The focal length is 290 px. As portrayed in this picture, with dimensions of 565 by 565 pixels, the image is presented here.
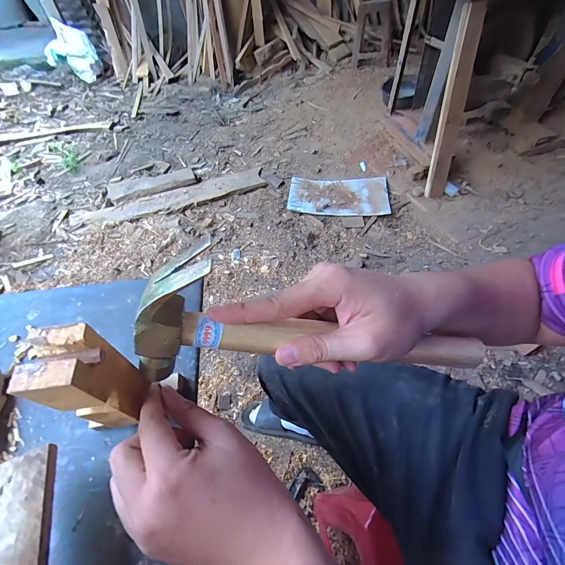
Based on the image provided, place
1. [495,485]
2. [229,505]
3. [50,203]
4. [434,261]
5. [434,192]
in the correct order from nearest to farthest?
1. [229,505]
2. [495,485]
3. [434,261]
4. [434,192]
5. [50,203]

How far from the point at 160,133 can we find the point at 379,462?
8.021 ft

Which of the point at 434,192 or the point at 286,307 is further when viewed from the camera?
the point at 434,192

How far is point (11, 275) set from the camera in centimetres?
131.8

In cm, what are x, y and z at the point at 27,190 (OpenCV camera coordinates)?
(-154.3, -55.3, 177.5)

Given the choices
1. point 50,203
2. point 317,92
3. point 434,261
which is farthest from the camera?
point 317,92

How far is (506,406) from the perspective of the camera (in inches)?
15.81

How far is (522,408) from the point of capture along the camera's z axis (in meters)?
0.390

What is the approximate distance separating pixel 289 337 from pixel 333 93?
2645mm

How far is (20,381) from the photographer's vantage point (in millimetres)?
161

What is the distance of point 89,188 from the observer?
5.859 feet

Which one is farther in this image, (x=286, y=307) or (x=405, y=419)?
(x=405, y=419)

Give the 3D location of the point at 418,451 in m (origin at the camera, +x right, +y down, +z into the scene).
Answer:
(0.179, 0.222, 0.387)

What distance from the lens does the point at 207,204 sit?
5.233 feet

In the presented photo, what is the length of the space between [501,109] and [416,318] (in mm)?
2160

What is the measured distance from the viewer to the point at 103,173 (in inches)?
73.78

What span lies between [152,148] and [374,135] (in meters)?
1.510

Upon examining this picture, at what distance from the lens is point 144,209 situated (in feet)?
5.174

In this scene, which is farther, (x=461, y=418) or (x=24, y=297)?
(x=461, y=418)

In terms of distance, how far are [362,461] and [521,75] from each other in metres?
1.731

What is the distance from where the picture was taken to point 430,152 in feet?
5.012

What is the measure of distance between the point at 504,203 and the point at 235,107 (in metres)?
2.098

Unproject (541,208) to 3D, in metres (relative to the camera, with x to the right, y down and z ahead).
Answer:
(1.224, -0.351, 1.390)
